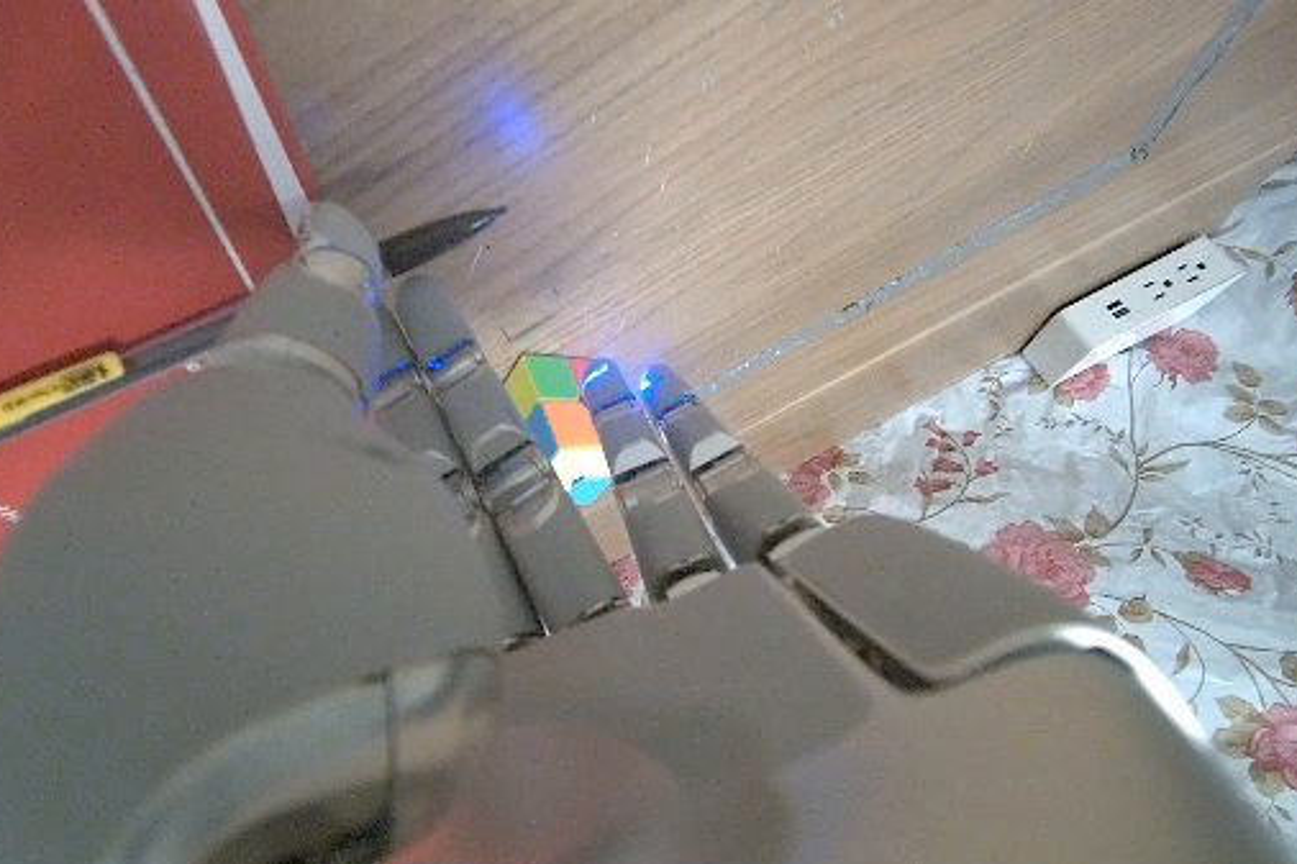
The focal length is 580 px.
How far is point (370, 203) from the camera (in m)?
0.17
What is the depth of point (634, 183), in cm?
20.3
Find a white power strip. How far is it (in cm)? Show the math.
Position in the image: (1170, 285)
Edges: (1116, 280), (1145, 337)
Span in pixels = sqrt((1145 - 1116)^2 + (337 - 280)^2) = 64 px
Real span ≈ 5.2 cm
Distance = focal length * real span / span in pixels = 580 * 5.2 / 64 = 47.1 cm
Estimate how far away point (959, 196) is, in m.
0.29
